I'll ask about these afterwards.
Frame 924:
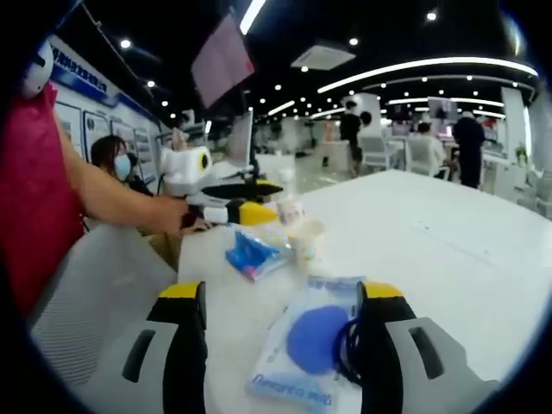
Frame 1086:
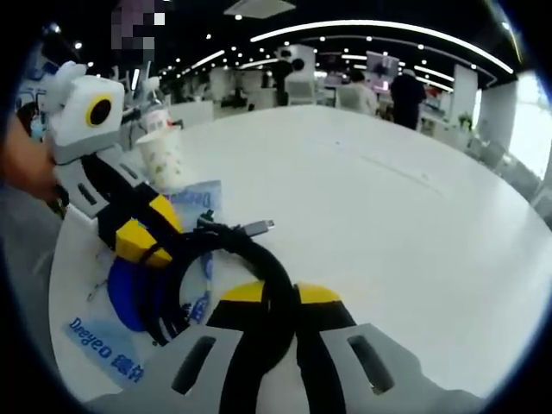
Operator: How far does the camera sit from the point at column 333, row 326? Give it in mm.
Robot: 62mm
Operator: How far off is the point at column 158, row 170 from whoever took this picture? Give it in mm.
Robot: 217mm
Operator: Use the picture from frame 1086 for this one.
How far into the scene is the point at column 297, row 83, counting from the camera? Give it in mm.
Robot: 2301mm
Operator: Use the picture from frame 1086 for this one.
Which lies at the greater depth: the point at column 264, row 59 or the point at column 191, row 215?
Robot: The point at column 264, row 59
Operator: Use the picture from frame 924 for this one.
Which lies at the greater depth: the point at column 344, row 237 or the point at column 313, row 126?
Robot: The point at column 313, row 126
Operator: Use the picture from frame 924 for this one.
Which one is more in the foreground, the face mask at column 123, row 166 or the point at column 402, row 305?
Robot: The point at column 402, row 305
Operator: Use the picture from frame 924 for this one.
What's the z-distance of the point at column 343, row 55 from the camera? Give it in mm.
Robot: 2310mm
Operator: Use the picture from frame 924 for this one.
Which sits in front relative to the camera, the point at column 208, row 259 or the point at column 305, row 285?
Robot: The point at column 305, row 285
